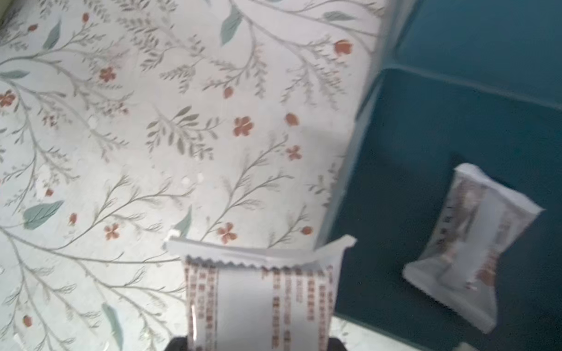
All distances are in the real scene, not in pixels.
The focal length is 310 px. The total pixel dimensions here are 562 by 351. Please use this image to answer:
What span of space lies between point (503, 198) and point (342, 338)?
14.3cm

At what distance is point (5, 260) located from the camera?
8.51 inches

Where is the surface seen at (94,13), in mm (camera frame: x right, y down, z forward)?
(-175, -141, 277)

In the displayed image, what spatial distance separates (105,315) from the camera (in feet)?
0.683

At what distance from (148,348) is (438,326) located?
0.194 meters

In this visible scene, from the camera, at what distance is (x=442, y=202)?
235 mm

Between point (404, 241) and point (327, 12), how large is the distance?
0.195m

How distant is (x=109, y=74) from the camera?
261 millimetres

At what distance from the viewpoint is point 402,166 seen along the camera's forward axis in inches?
9.48

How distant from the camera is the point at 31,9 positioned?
0.277 meters

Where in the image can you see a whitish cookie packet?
(261, 292)

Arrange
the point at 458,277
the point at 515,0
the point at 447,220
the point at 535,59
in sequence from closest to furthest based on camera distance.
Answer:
the point at 515,0, the point at 535,59, the point at 458,277, the point at 447,220

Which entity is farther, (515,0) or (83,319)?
(83,319)

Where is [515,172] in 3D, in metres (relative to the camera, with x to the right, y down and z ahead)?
(0.169, -0.002, 0.241)

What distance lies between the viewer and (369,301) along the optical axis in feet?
0.704

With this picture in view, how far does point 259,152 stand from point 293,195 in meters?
0.042

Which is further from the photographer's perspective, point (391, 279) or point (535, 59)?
point (391, 279)

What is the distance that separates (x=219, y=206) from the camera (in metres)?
0.232
